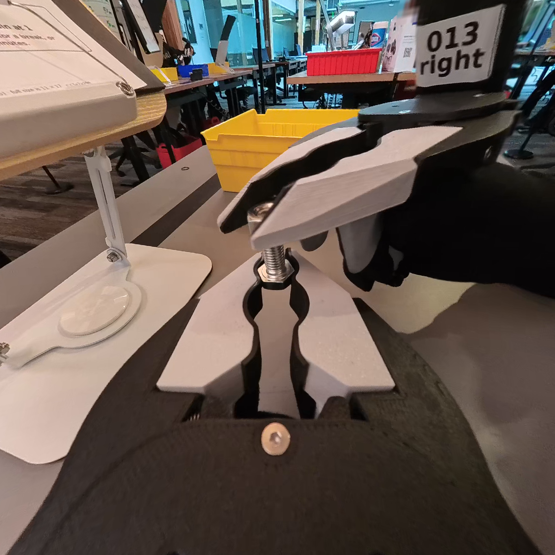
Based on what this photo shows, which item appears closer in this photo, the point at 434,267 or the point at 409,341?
the point at 434,267

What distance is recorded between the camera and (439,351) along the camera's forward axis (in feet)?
0.661

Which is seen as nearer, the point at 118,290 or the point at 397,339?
the point at 397,339

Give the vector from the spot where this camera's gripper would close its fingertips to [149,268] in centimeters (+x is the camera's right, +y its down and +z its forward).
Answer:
(-16.1, 0.5, 14.2)

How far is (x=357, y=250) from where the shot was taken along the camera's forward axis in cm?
11.2

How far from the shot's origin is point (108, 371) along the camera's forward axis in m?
0.199

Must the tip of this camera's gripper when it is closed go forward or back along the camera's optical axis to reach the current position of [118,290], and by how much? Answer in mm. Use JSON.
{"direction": "forward", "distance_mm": 107}

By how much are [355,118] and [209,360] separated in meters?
0.170

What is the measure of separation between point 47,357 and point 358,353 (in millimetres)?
275

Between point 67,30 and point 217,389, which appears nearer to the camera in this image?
point 217,389

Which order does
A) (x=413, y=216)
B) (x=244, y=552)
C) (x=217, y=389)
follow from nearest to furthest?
(x=244, y=552) → (x=217, y=389) → (x=413, y=216)

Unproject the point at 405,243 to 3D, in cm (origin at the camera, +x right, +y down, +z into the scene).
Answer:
(8.4, -2.2, 15.2)

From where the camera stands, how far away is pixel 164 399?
60 millimetres

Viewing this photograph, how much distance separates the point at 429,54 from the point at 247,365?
0.631 feet

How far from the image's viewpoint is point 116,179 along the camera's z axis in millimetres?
2488

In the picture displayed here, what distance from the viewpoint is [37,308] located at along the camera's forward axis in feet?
0.831

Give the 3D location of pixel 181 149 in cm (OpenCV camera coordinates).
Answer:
(-93.8, -125.2, 227.9)

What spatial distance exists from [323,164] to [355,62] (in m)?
1.729

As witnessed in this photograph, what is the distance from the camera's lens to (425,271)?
171mm

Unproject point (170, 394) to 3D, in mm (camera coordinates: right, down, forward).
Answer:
(-28, 31, 62)

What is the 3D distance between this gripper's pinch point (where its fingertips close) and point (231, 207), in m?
0.060

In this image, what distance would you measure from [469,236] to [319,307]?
0.124 meters

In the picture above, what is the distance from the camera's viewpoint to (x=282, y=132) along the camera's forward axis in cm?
52.3

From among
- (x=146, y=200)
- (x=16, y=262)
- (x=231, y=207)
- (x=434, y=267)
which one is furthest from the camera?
(x=146, y=200)

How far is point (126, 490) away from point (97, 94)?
21.9cm

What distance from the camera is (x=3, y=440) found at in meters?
0.165

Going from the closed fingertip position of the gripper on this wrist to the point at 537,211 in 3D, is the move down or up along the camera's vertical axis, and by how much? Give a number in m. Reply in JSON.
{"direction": "up", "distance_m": 0.025}
